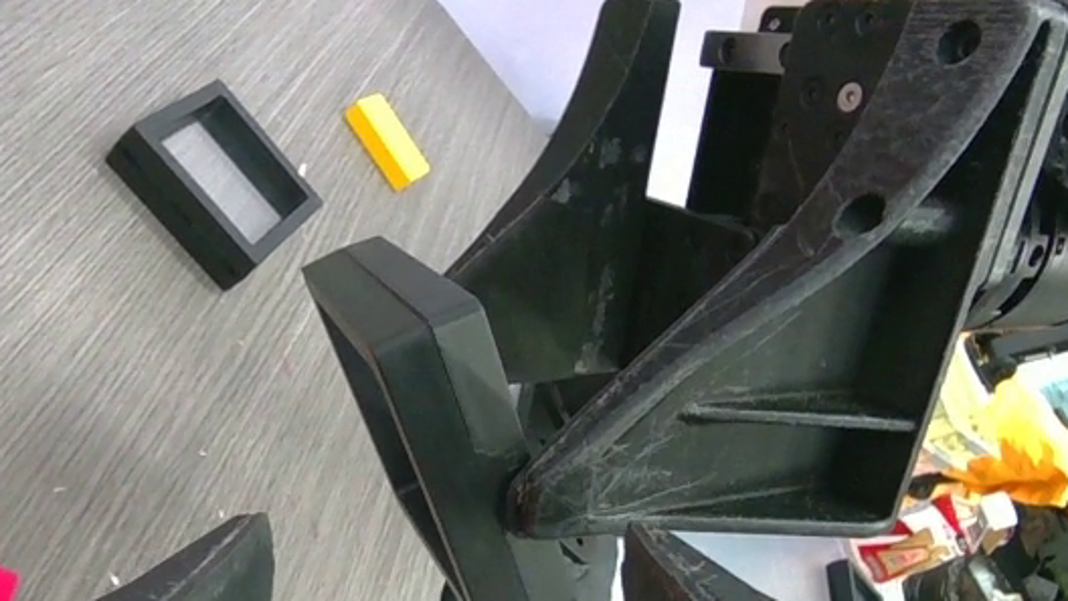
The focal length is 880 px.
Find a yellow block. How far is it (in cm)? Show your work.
Location: (373, 120)
Endpoints: (360, 100), (413, 181)
Span in pixels = √((413 - 360)² + (181 - 100)²) = 97 px
Physical span ≈ 5.1 cm
Distance from the camera = focal length · physical span / span in pixels = 880 · 5.1 / 97 = 46.3 cm
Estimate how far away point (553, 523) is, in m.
0.158
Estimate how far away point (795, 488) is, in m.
0.180
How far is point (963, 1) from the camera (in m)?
0.150
